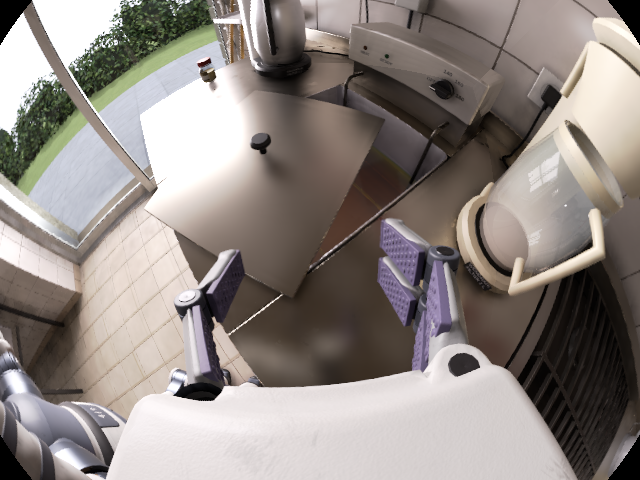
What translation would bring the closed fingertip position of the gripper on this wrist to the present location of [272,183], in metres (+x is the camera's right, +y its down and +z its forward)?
(-0.064, -0.097, 0.185)

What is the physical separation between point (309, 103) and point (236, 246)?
1.050ft

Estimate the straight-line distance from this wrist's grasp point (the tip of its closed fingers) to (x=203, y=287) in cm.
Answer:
6.1

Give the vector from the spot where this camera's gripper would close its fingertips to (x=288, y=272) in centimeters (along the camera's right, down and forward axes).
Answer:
(-3.2, 2.3, 13.2)

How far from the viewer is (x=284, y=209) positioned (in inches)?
11.67

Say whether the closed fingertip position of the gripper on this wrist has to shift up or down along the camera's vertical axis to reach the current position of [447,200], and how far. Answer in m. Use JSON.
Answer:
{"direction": "up", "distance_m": 0.076}

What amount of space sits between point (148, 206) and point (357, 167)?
0.357 meters

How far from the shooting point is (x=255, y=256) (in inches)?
10.65

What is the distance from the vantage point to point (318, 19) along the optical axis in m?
0.514

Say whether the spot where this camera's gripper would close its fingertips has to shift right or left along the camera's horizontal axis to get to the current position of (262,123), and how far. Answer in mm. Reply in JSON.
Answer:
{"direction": "left", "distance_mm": 103}

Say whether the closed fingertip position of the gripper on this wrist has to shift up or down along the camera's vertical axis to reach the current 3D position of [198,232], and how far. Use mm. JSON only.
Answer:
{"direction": "up", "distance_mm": 26}

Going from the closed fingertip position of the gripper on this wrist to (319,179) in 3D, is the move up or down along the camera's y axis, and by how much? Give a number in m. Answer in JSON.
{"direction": "up", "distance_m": 0.102}

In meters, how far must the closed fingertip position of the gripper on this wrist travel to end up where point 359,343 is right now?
0.152

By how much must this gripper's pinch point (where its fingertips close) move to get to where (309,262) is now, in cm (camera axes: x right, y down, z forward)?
(-0.8, 1.1, 13.7)

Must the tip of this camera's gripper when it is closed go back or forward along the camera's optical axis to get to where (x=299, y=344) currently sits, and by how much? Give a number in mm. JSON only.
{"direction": "forward", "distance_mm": 104}

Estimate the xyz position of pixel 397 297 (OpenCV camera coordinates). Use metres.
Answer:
(0.042, 0.031, 0.116)

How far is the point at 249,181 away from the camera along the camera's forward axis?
31.8 cm

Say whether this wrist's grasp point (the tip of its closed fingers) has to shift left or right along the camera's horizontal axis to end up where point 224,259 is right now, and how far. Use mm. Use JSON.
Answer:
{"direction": "left", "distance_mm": 50}

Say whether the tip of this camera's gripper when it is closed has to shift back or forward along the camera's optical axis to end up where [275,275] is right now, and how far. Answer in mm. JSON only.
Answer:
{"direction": "forward", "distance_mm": 131}

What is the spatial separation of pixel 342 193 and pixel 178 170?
29.3 cm
